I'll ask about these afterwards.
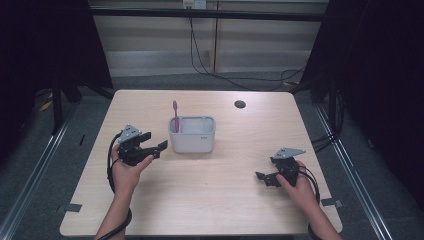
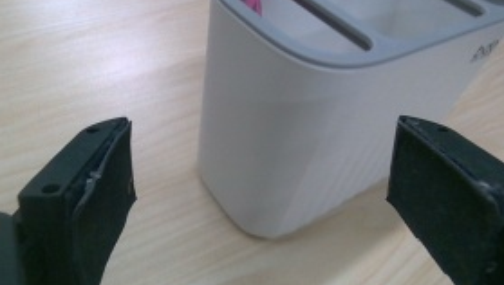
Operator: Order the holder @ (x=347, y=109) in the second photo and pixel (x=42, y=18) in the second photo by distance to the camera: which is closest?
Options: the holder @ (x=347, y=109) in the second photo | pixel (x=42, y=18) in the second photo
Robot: the holder @ (x=347, y=109) in the second photo
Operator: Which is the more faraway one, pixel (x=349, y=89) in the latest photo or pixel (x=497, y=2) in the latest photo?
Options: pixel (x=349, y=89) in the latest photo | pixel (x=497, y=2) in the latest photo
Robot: pixel (x=497, y=2) in the latest photo
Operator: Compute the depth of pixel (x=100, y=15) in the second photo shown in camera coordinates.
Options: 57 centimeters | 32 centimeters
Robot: 32 centimeters
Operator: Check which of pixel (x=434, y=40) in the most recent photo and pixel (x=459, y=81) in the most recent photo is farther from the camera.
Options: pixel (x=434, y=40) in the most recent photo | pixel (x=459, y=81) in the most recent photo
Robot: pixel (x=459, y=81) in the most recent photo
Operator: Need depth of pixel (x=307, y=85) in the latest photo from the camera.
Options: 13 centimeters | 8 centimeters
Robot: 13 centimeters
